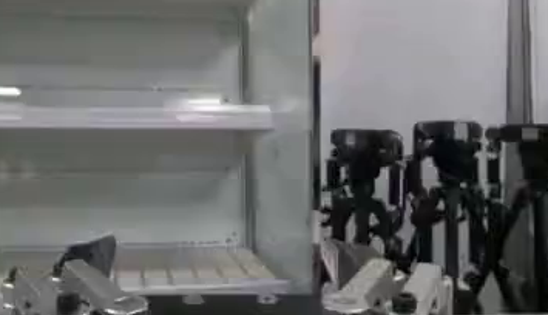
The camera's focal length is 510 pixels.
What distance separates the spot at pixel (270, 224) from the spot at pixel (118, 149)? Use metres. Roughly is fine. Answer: 0.47 m
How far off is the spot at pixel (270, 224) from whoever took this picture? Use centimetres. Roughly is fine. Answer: 128 cm
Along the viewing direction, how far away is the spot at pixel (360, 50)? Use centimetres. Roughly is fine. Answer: 184 cm
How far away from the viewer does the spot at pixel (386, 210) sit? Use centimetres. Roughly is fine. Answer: 127 cm
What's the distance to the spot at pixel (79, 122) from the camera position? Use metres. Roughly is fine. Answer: 1.00 m
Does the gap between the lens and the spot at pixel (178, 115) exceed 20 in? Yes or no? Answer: yes
